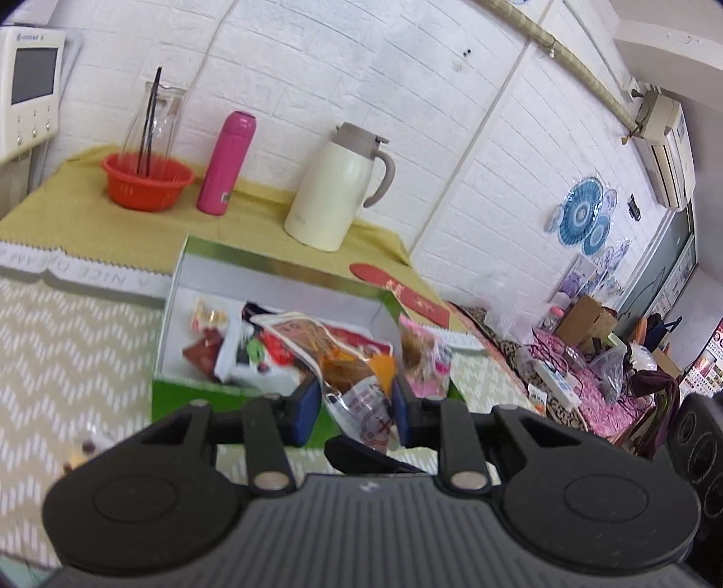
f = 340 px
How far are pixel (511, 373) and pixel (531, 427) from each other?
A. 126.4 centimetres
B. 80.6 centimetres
B.
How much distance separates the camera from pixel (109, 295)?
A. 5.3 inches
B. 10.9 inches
B.
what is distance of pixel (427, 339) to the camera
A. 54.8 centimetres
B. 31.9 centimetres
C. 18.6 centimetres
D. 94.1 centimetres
B.
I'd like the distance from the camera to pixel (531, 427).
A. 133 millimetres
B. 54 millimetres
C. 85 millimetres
C.
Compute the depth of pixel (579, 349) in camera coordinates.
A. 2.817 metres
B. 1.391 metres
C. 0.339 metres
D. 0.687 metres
B.
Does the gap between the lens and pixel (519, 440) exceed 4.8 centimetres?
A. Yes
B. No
A.
